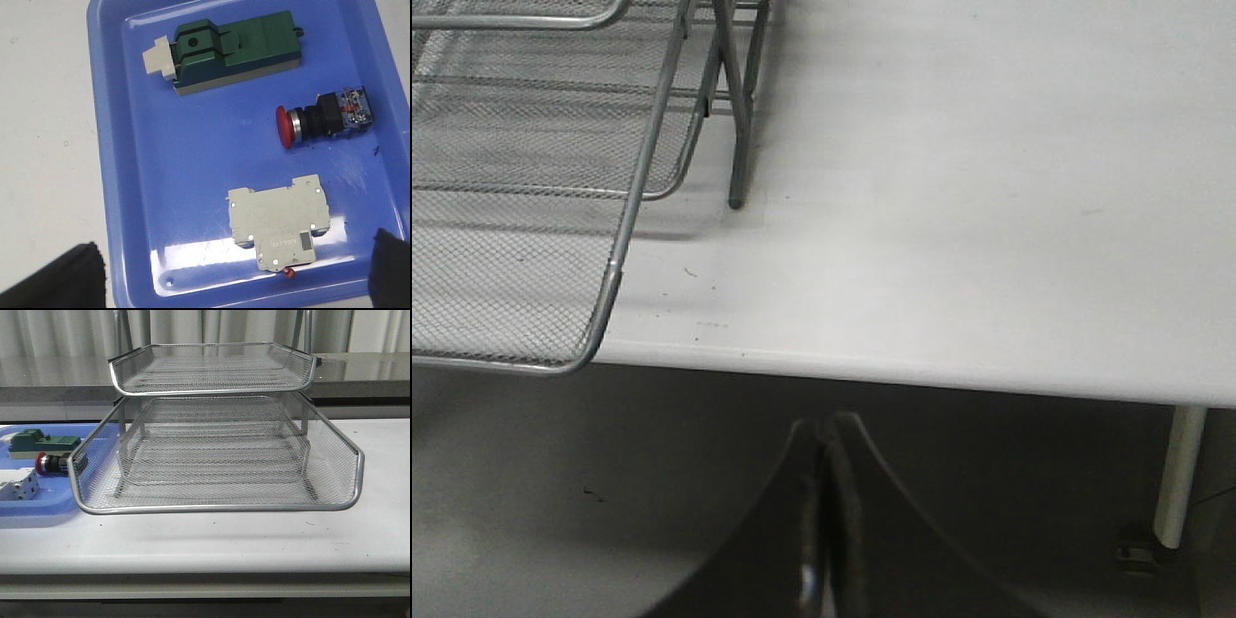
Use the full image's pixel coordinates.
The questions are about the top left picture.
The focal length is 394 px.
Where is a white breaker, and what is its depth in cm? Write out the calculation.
Position in the image: (281, 222)
Edges: (232, 235), (329, 217)
Size in the image = √((329 − 232)² + (235 − 217)²) = 99 px
True size ≈ 7.6 cm
Depth = focal length × true size / size in the image = 394 × 7.6 / 99 = 30.2 cm
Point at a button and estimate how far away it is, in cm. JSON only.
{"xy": [324, 118], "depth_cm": 32.7}
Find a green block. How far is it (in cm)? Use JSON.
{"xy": [229, 52], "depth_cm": 35.0}
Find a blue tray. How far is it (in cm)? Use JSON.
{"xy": [132, 201], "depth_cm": 34.8}
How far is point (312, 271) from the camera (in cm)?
32.6
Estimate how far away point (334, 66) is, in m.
0.369
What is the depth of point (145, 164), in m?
0.369
